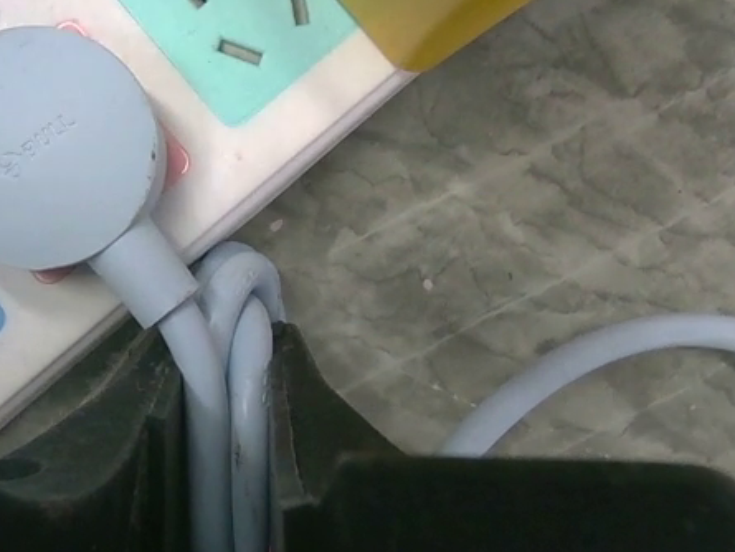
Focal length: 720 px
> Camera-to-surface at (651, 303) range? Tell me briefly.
About 17.2 centimetres.
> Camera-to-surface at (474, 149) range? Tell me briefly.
About 16.4 centimetres.
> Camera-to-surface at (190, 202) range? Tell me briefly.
About 12.0 centimetres.
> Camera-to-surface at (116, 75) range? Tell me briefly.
About 9.7 centimetres.
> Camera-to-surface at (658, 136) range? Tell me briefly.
About 16.9 centimetres.
